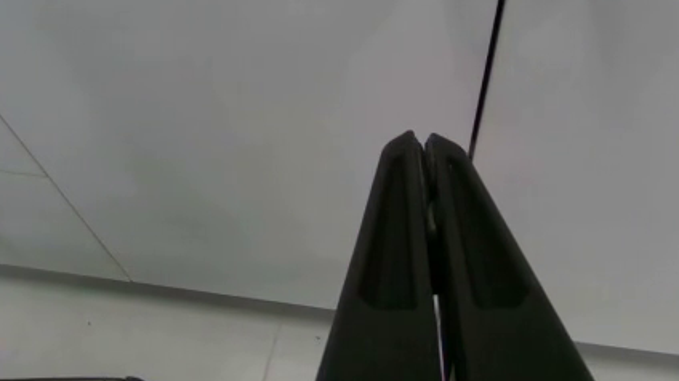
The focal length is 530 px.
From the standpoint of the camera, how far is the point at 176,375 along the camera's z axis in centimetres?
72.1

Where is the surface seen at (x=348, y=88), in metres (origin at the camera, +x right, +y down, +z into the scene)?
(0.006, -0.063, 0.321)

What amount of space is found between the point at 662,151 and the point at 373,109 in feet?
0.638

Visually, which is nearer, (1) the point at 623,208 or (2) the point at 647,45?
(2) the point at 647,45

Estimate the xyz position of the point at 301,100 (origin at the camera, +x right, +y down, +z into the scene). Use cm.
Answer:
(-2.4, -5.9, 33.7)

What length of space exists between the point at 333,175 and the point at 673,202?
10.04 inches

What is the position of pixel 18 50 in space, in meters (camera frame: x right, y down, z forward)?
(-0.206, -0.091, 0.350)

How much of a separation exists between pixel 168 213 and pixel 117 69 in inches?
7.37

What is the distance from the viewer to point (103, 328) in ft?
2.506

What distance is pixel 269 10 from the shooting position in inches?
11.14

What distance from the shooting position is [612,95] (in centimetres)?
29.6

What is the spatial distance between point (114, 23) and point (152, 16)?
27 mm

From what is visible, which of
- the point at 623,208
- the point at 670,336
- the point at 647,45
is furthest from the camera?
the point at 670,336

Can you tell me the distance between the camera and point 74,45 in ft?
1.102

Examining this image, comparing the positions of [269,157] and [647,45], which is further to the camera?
[269,157]

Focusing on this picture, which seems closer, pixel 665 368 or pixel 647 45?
pixel 647 45

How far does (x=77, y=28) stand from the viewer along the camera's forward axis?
0.324m

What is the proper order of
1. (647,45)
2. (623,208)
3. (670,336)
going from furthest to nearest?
(670,336), (623,208), (647,45)

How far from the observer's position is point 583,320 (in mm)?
545

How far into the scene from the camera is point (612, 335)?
22.39 inches

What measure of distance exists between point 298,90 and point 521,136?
150mm

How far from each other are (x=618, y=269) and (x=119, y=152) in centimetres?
43.7

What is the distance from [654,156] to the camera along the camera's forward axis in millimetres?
333
